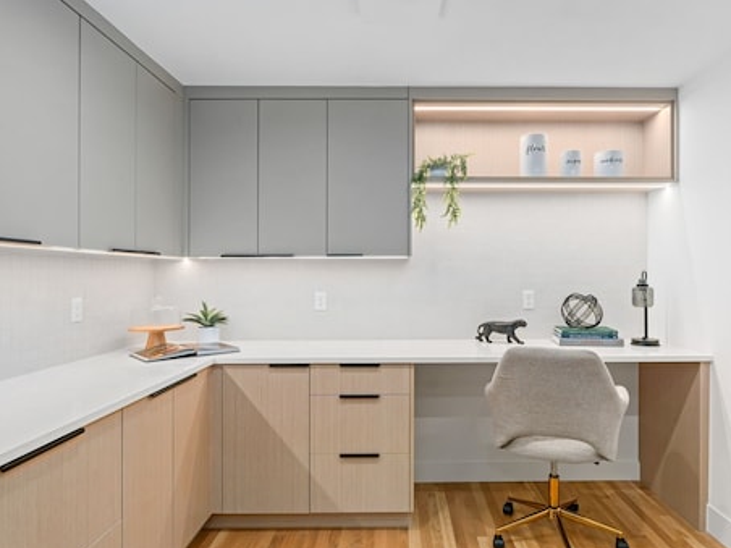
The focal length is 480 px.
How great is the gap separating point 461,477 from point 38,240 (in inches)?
102

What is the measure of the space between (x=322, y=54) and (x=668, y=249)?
2241 mm

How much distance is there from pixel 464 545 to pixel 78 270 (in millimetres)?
2245

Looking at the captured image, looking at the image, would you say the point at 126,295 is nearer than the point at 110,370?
No

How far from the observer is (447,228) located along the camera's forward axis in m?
3.07

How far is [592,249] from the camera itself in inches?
119

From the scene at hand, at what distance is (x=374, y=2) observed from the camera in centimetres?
185

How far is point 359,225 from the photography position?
281 centimetres

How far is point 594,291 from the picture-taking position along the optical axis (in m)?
3.01

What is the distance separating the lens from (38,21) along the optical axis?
1.75m

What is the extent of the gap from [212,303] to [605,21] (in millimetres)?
2594

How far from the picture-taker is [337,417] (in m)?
2.41

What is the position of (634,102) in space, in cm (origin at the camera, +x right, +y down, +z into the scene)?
(157, -100, 269)

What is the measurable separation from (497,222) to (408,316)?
2.73 feet

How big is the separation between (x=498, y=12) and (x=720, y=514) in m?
2.52

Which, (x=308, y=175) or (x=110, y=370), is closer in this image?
(x=110, y=370)

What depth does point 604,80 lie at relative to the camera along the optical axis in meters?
2.59

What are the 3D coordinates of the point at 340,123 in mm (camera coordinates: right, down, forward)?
(-136, -867, 2793)

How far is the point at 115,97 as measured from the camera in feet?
7.36

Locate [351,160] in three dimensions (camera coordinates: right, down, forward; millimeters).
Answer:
(-71, -654, 2799)

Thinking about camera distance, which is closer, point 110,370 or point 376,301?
point 110,370
